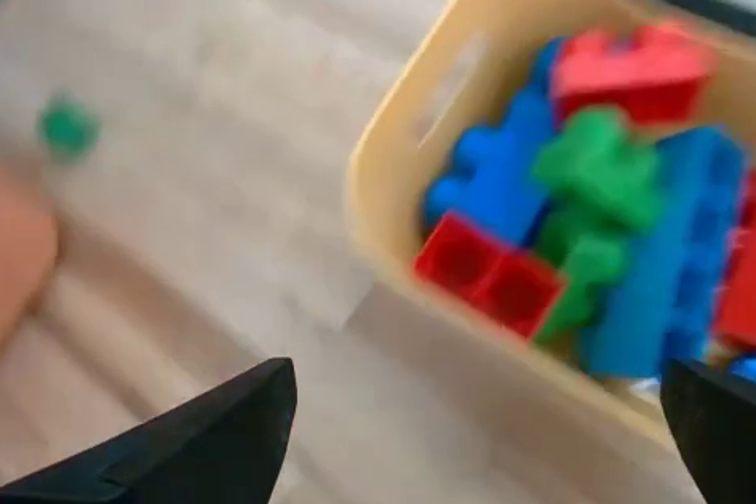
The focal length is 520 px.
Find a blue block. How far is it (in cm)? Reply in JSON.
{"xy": [651, 328], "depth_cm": 23.7}
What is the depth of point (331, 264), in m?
0.345
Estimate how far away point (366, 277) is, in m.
0.337
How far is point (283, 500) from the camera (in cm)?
31.8
